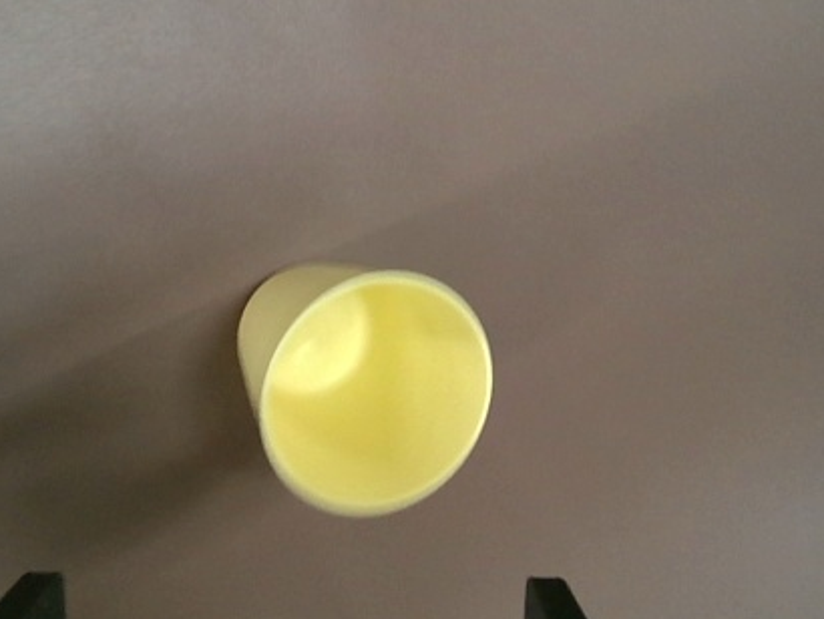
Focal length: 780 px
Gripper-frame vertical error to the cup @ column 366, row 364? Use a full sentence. In end-effector coordinates, the vertical delta from the gripper's pointing axis to the cup @ column 366, row 364 is 2.2 centimetres up.
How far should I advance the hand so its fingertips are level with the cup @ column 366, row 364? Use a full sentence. The axial distance from the jaws to the cup @ column 366, row 364 is 14.2 centimetres.
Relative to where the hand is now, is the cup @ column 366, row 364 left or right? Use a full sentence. In this image, the cup @ column 366, row 364 sits on the gripper's right.
